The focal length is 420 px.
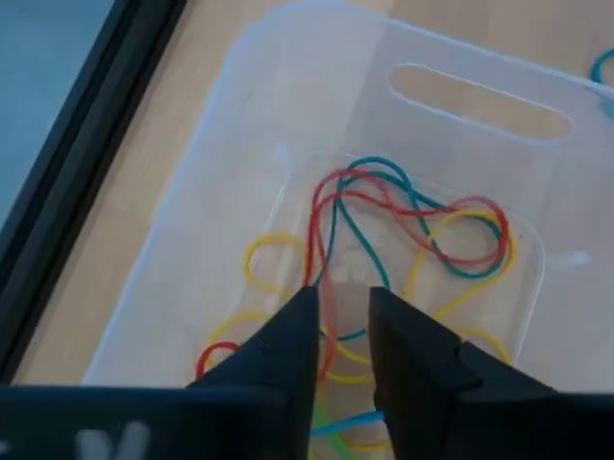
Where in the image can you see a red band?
[310,251]

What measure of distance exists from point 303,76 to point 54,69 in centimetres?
12.5

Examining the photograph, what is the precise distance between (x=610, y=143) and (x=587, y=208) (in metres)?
0.03

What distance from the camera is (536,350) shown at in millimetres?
166

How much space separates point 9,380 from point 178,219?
10.1 centimetres

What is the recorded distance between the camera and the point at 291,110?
0.19 metres

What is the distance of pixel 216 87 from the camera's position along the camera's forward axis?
7.80 inches

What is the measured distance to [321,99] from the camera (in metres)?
0.19

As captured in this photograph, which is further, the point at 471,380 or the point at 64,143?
the point at 64,143

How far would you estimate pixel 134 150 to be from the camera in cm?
19.6

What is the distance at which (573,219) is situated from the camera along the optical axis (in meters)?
0.17

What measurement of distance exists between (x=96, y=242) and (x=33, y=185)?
3.7 cm

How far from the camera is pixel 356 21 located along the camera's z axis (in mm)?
199

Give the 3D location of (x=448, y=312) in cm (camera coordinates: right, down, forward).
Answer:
(5.9, 3.4, 17.1)

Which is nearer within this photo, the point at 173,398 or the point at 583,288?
the point at 173,398

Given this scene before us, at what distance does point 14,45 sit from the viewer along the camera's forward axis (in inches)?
8.29

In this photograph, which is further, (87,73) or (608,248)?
(87,73)

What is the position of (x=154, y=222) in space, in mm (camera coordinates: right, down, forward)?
(-69, -3, 188)
